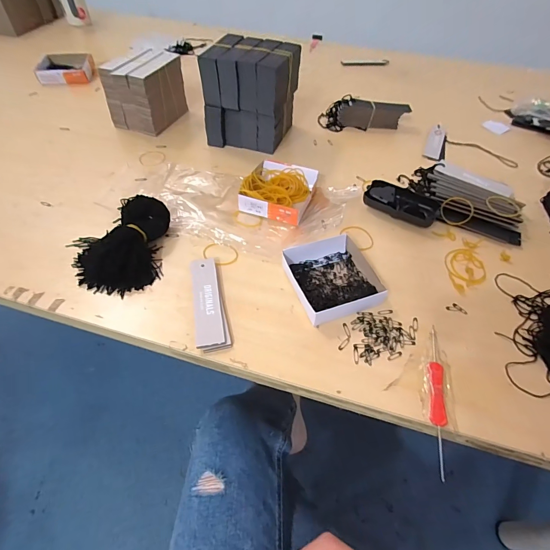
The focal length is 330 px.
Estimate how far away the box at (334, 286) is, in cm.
42.6
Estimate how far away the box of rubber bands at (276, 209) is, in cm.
52.4
